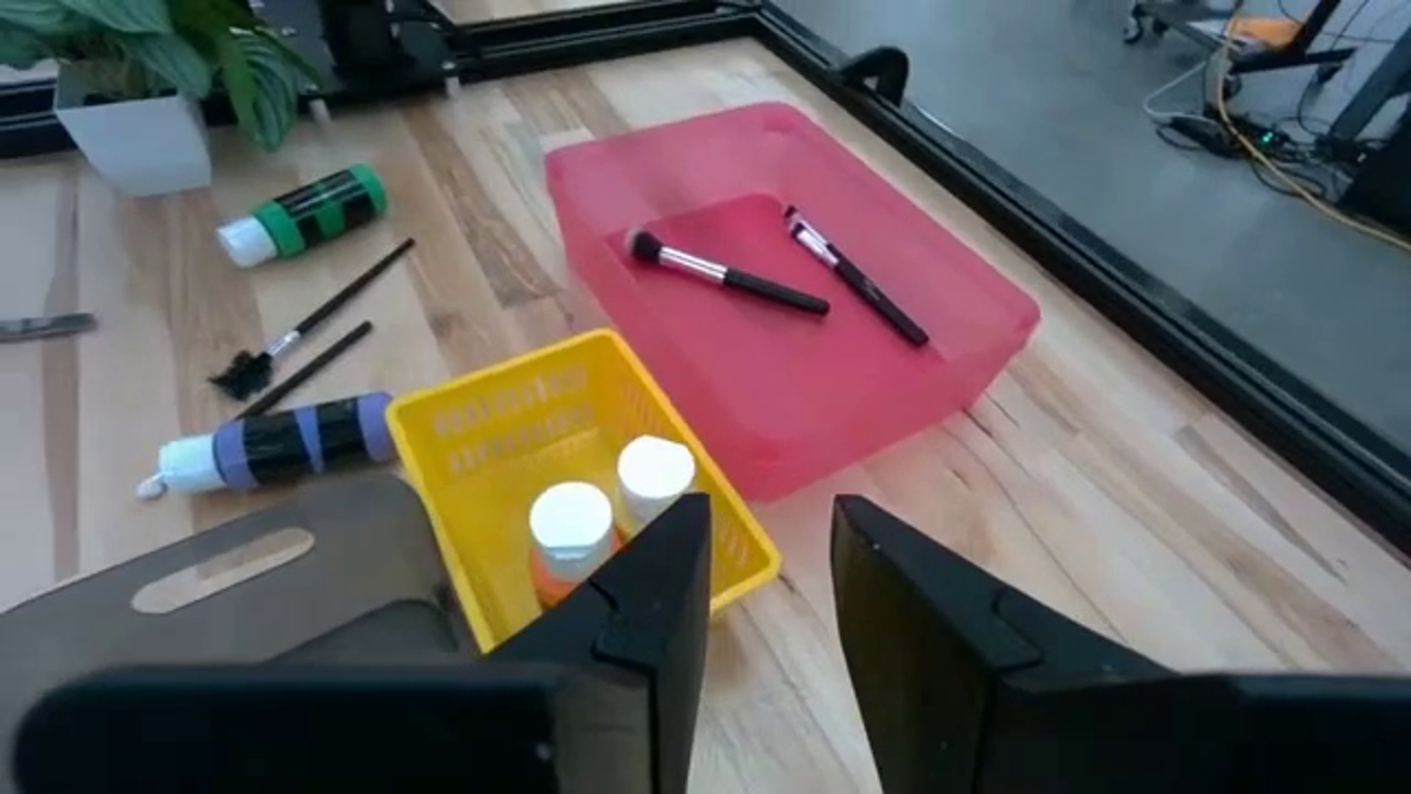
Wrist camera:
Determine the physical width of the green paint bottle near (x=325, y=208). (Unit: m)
0.034m
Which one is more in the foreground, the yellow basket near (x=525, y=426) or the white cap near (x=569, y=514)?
the white cap
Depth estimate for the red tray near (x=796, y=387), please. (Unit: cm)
42.0cm
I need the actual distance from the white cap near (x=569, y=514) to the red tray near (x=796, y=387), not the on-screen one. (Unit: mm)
214mm
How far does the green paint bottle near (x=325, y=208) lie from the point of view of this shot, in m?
0.456m
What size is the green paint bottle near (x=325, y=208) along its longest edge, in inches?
4.0in
